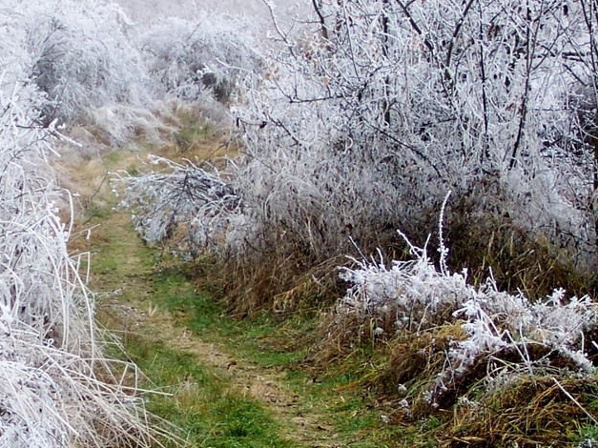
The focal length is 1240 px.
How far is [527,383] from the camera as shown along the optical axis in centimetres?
645

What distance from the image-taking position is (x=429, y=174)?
30.0 ft

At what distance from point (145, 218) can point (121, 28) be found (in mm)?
14863

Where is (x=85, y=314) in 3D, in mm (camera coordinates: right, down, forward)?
(-1422, 601, 8198)

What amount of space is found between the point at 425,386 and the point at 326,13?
395 cm

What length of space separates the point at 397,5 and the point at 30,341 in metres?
4.44

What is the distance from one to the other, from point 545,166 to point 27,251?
11.6 feet

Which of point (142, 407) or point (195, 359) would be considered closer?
point (142, 407)

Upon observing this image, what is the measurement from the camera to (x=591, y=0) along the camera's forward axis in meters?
8.13

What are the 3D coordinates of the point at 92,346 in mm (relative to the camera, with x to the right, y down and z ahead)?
(-1143, 683, 6835)

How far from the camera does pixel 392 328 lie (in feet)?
25.7

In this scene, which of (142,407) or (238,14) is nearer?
(142,407)

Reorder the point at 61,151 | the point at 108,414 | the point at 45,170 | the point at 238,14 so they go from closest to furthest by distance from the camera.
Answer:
the point at 108,414 → the point at 45,170 → the point at 61,151 → the point at 238,14

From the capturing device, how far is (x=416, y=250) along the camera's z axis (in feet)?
26.5

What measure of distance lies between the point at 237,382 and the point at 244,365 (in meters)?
0.43

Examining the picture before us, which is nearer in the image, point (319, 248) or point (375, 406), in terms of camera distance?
point (375, 406)

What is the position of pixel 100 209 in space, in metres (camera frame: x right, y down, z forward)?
(-2.20, -0.17, 13.71)

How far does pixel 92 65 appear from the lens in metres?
20.4

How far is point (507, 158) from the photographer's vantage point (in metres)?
8.72

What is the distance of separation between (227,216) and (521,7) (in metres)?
3.29

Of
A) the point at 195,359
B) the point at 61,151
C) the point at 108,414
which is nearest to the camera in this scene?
the point at 108,414

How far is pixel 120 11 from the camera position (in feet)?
80.7

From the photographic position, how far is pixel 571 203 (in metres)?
8.58
